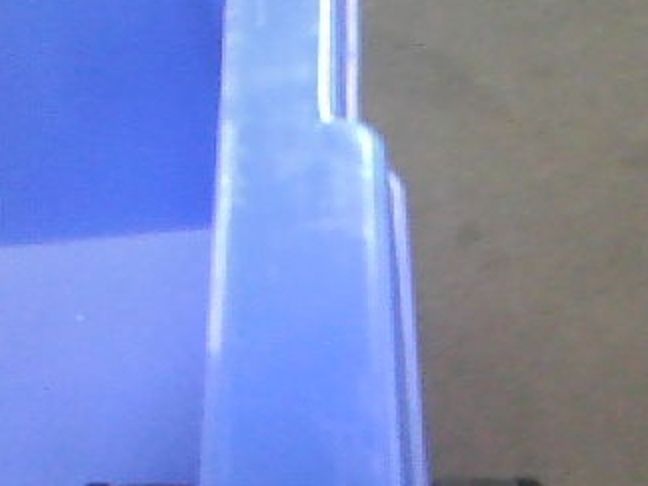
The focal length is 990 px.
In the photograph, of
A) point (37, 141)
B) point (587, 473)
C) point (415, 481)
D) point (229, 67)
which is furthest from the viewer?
point (587, 473)

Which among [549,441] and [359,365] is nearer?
[359,365]

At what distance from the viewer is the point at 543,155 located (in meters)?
0.605

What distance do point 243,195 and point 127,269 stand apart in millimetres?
211

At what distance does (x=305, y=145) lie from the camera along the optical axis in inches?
4.96

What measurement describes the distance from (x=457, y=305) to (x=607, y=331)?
0.079 metres

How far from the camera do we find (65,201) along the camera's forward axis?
31.6 centimetres

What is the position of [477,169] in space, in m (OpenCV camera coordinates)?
(0.092, -0.045, 0.602)

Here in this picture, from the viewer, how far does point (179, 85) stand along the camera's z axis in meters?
0.275

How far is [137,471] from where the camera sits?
0.955ft

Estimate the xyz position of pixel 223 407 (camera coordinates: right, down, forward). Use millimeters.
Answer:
(-11, 18, 107)

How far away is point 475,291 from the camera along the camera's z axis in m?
0.547

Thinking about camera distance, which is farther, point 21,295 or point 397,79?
point 397,79

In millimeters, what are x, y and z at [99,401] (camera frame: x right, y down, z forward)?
(-69, 49, 303)

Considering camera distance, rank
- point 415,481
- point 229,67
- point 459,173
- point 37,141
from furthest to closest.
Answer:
point 459,173 > point 37,141 > point 229,67 > point 415,481

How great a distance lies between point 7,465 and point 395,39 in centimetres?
45.8

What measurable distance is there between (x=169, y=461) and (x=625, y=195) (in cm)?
37.9

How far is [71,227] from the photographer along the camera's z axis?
1.069 ft

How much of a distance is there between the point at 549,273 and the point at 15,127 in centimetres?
34.3

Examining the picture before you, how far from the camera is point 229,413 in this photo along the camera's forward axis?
106 mm

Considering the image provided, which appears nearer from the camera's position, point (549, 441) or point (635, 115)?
point (549, 441)

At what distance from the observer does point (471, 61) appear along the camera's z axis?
2.161 feet
